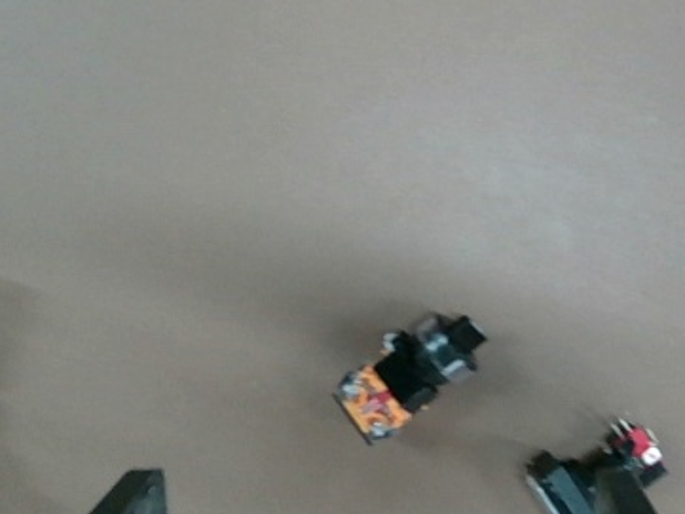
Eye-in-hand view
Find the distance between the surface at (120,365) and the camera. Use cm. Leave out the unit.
41.6
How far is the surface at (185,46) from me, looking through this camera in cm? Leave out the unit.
40.4
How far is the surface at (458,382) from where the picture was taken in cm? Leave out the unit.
37.0
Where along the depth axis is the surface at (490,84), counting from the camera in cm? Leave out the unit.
37.7
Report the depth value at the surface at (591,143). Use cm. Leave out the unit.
36.9
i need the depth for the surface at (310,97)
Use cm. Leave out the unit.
39.3
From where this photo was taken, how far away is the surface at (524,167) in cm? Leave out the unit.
37.5
